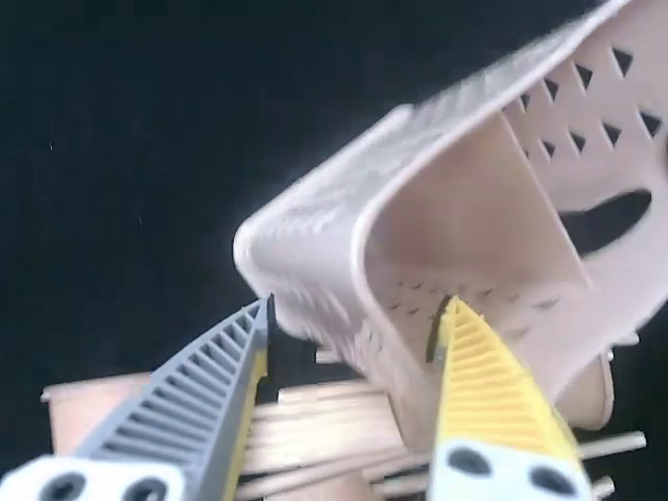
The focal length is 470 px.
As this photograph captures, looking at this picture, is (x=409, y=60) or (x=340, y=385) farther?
(x=409, y=60)

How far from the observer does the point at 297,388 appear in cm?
25.5

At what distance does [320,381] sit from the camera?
258mm

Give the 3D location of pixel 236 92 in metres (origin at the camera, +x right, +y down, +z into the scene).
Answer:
(-0.060, -0.106, 0.332)

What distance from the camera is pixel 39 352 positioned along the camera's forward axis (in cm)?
25.3

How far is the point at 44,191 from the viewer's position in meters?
0.29

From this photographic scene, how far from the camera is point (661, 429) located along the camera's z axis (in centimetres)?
26.2

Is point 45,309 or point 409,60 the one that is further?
point 409,60

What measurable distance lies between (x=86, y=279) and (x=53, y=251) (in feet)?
0.09

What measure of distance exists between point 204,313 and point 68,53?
0.22 meters

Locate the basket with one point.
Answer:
(469, 210)

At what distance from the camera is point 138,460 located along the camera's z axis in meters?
0.08

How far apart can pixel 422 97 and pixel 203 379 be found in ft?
0.95

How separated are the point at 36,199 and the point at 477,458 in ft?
0.97

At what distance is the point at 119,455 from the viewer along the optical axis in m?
0.08

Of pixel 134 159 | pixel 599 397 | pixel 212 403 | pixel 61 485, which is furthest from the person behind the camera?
pixel 134 159

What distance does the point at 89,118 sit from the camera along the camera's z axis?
1.037 feet

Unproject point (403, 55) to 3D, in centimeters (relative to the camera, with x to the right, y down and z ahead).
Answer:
(6.0, -14.0, 35.3)
